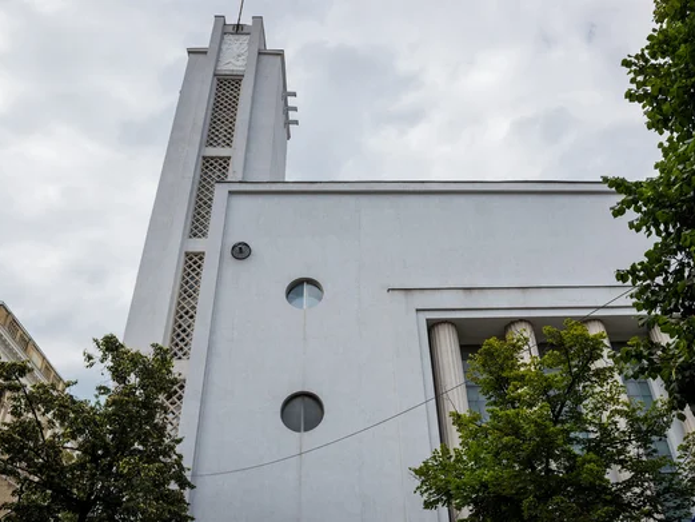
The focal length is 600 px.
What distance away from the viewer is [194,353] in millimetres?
15198

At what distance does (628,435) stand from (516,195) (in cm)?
925

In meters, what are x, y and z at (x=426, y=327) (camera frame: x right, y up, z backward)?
(2.11, -1.79, -15.98)

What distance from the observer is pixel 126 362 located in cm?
1207

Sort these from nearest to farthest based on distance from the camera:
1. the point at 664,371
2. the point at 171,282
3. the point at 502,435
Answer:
1. the point at 664,371
2. the point at 502,435
3. the point at 171,282

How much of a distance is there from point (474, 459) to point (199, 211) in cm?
1337

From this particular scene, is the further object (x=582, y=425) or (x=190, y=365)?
(x=190, y=365)

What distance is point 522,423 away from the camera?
9731 mm

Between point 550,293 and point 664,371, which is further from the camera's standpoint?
point 550,293

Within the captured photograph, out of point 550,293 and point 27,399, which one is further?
point 550,293

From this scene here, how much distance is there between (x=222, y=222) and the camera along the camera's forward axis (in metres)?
17.7

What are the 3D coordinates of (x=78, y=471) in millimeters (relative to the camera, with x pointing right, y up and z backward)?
(-4877, -3814, -10866)

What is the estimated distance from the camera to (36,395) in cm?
1147

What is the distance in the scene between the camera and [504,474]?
9.62 meters

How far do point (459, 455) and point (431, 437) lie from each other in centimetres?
333

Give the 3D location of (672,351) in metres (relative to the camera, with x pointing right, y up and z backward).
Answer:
(4.25, -1.18, -7.75)

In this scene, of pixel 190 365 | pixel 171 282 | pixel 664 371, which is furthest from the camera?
pixel 171 282

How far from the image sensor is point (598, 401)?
1094 cm

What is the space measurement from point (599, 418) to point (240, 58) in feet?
67.1

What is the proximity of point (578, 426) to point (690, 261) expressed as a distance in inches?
144

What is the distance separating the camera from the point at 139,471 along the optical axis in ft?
35.1

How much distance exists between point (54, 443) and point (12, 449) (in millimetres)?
670

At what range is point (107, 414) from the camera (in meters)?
11.3
